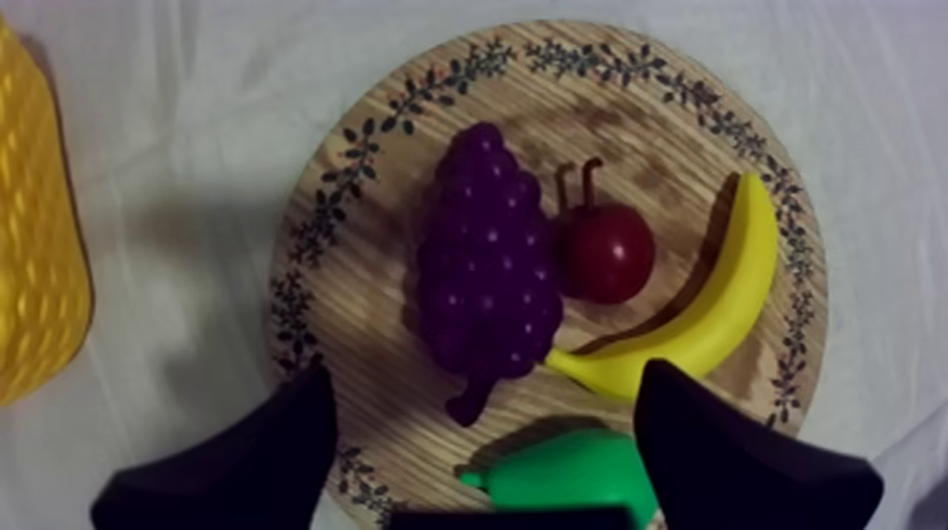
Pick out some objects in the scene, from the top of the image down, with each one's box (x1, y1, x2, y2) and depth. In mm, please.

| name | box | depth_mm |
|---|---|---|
| yellow plastic basket | [0, 18, 92, 405] | 192 |
| round wooden plate | [271, 21, 827, 527] | 289 |
| purple toy grapes | [416, 123, 563, 426] | 232 |
| red toy cherry | [557, 158, 656, 304] | 244 |
| yellow toy banana | [546, 175, 777, 402] | 258 |
| green toy pepper | [460, 429, 657, 529] | 236 |

